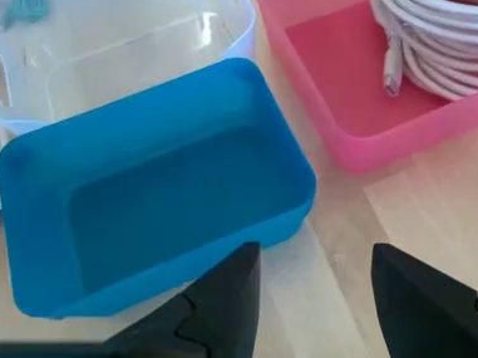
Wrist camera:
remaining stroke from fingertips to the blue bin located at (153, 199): 8.0 inches
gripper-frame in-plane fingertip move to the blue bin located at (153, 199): 4.4 inches left and 2.5 inches down
